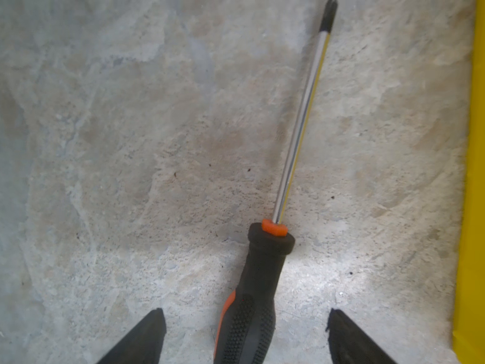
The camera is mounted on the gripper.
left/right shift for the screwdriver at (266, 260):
0.01 m to the right
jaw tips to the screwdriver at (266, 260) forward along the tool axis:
0.02 m
